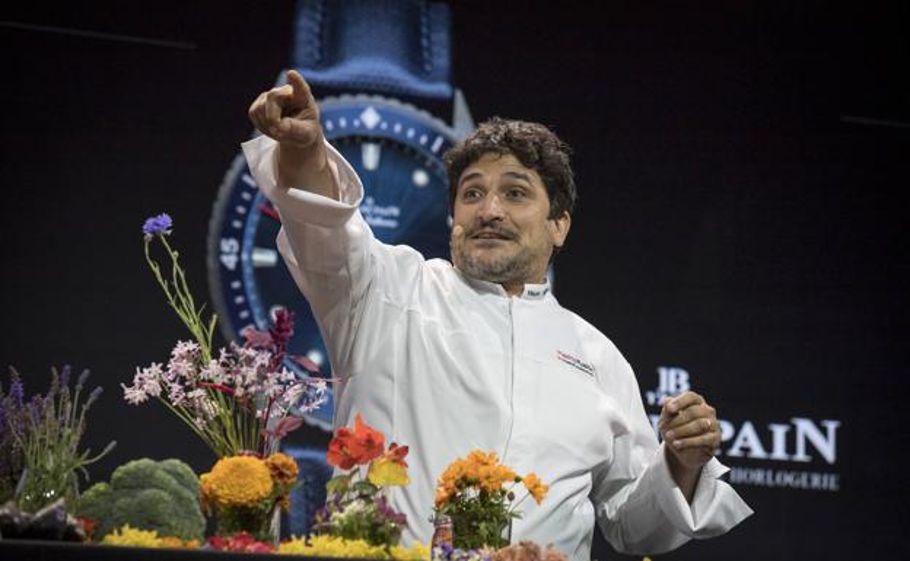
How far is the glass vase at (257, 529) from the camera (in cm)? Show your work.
Opposite edges: (215, 520), (281, 525)
Actual size: about 6.2 cm
Size in the image = sqrt((281 - 215)^2 + (525 - 520)^2) = 66 px
Focal length: about 3790 px
Distance = focal length * actual size / size in the image = 3790 * 6.2 / 66 = 356.0 cm
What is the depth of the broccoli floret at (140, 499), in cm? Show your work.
Opposite edges: (76, 509), (202, 510)
Actual size: about 12.0 cm
Size in the image = sqrt((202 - 76)^2 + (510 - 509)^2) = 126 px
Distance = focal length * actual size / size in the image = 3790 * 12.0 / 126 = 361.0 cm
